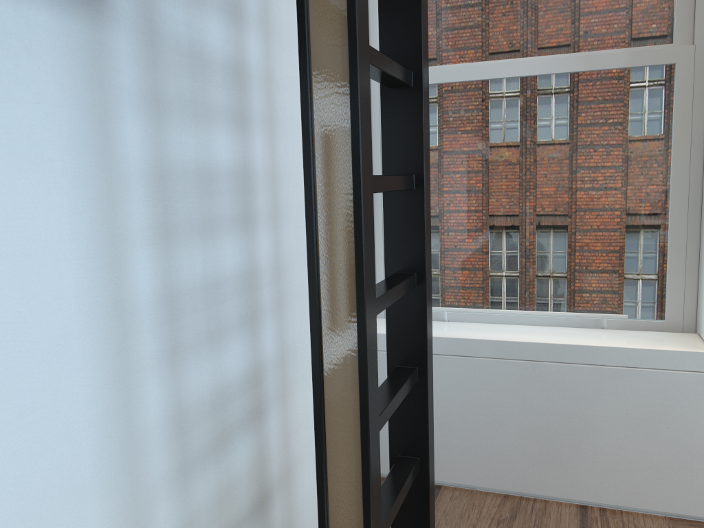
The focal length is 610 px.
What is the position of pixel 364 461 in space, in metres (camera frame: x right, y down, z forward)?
(0.02, 0.40, 1.22)

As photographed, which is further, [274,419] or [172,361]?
[274,419]

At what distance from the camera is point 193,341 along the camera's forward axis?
1.56 metres

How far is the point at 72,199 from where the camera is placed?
1.17 m

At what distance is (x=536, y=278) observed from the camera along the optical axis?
277 centimetres

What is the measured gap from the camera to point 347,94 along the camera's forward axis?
44.9 inches

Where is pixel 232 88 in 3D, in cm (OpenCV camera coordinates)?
(-34, -50, 172)

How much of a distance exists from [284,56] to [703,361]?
1888 mm

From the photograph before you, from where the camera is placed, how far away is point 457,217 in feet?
9.36

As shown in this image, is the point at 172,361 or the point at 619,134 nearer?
the point at 172,361

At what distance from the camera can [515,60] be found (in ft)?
8.86

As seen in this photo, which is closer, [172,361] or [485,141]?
[172,361]

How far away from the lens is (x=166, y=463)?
1462mm

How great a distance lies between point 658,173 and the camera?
255 cm

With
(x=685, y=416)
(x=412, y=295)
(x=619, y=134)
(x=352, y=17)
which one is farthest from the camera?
(x=619, y=134)

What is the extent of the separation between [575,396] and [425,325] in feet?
3.60

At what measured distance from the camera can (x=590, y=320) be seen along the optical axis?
271 cm

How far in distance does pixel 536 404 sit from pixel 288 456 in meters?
1.07

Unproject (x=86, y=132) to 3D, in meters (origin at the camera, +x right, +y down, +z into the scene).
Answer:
(-0.53, -0.26, 1.21)

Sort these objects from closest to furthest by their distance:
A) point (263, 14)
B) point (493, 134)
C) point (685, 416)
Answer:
point (263, 14)
point (685, 416)
point (493, 134)

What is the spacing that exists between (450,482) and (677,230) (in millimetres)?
1452

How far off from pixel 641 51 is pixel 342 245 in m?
1.97

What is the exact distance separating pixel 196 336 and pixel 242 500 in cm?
57
